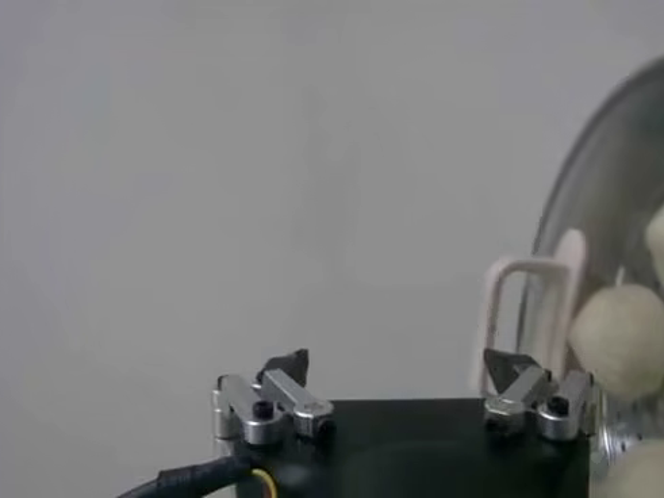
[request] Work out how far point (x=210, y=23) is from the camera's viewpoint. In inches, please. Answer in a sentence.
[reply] The range from the camera to point (x=210, y=23) is 21.8 in.
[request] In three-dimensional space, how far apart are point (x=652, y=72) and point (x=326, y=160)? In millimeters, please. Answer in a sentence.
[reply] The Euclidean distance from point (x=652, y=72) to point (x=326, y=160) measures 361 mm.
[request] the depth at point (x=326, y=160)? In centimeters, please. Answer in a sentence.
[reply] Seen from the camera, point (x=326, y=160) lies at a depth of 54.2 cm.
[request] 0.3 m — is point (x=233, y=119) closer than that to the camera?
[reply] No
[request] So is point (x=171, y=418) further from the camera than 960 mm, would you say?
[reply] No
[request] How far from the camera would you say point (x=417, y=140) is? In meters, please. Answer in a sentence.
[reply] Point (x=417, y=140) appears at a camera distance of 0.519 m.
